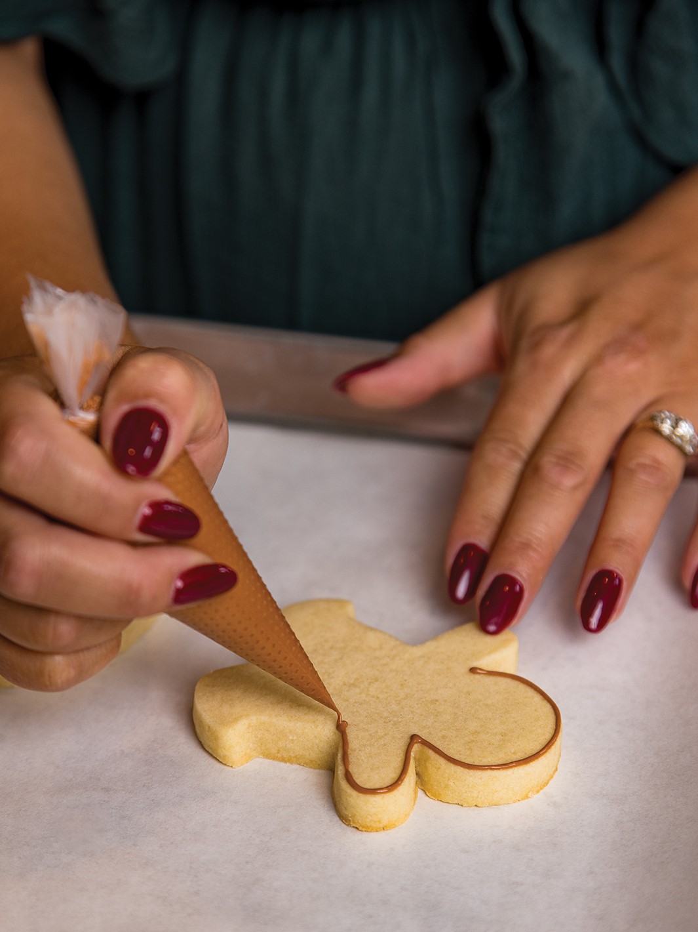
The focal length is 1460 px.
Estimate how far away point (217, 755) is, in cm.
39.5
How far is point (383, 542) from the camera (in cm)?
48.3
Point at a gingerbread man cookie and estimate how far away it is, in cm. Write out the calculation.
Position in the image: (390, 717)
Opposite edges: (194, 697), (558, 734)
Size in pixels = sqrt((558 - 194)^2 + (734 - 697)^2) = 366 px
Actual size: about 9.8 cm
Distance from the camera = focal length * actual size / size in pixels = 1460 * 9.8 / 366 = 39.1 cm
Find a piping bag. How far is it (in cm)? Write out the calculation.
Position in the image: (81, 387)
Opposite edges: (33, 280), (338, 719)
Size in pixels = sqrt((338 - 33)^2 + (719 - 280)^2) = 535 px
Actual size: about 13.0 cm
Distance from the camera = focal length * actual size / size in pixels = 1460 * 13.0 / 535 = 35.5 cm
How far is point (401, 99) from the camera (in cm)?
57.5
